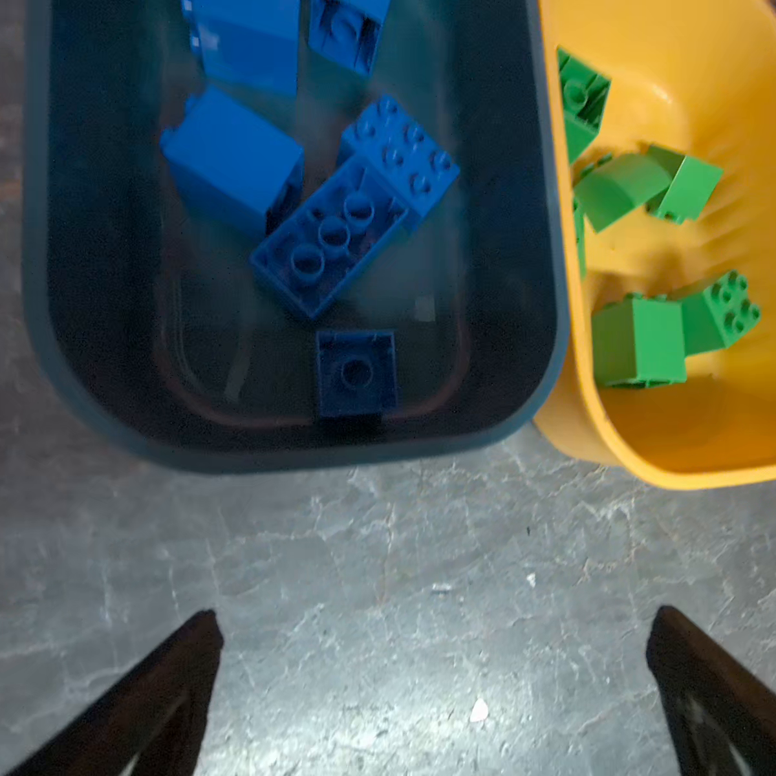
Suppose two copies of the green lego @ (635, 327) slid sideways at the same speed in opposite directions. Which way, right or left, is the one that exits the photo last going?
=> Left.
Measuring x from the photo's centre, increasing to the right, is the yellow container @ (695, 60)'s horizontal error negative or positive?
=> Positive.
